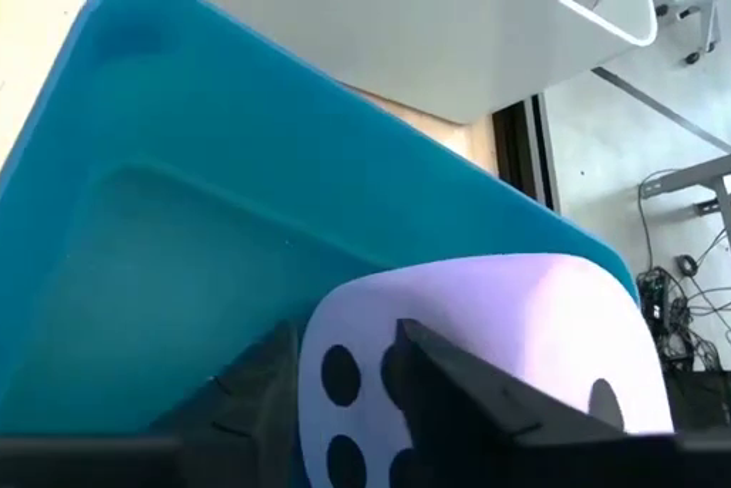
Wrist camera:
The along-axis distance from the fingertips to the blue bin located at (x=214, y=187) works out to 2 in.
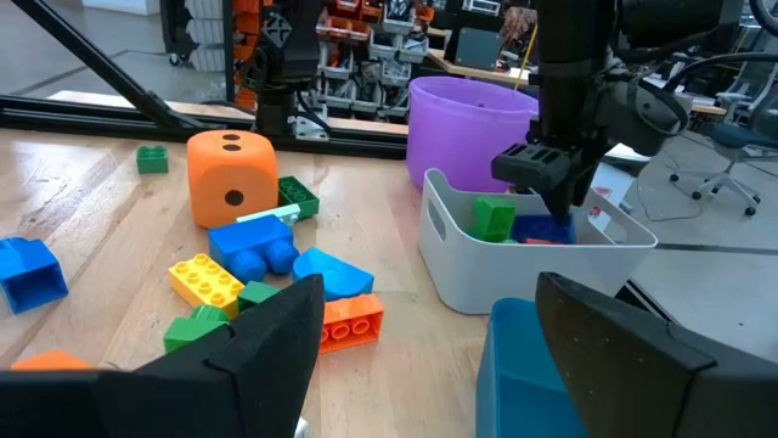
The along-axis distance from the fingertips to the yellow brick works out to 7 in.
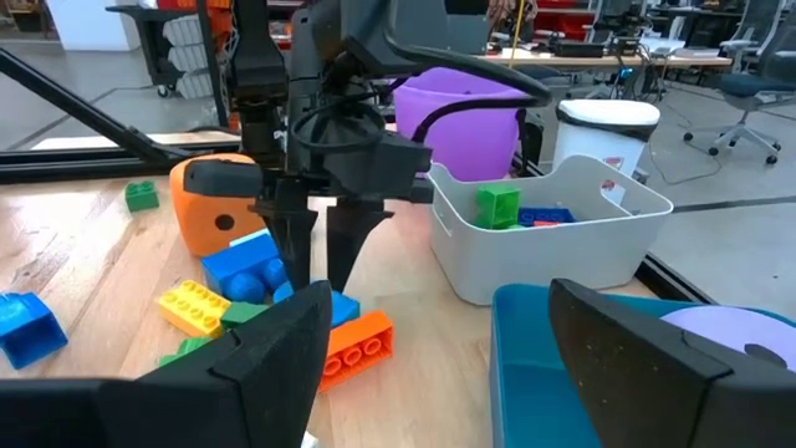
The along-axis distance from the fingertips to the grey bin located at (x=590, y=250) works out to 8 in.
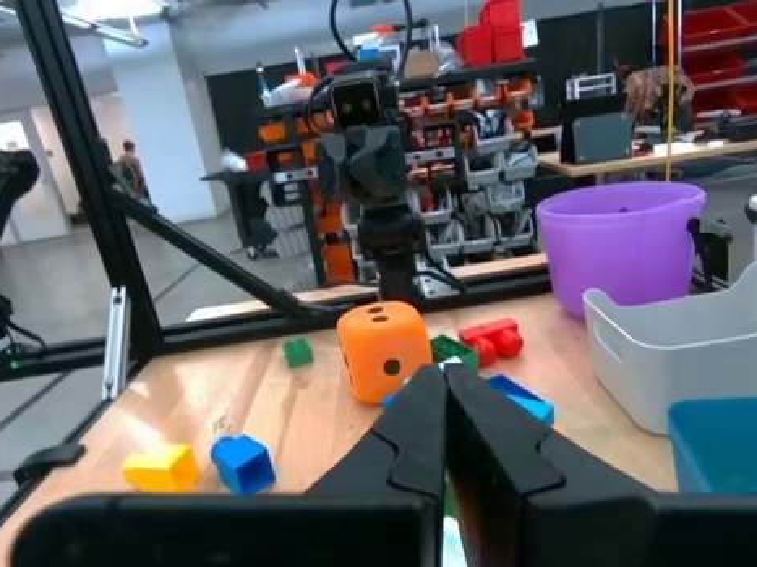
The along-axis distance from the fingertips to the blue brick located at (x=240, y=454) works out to 10 in.
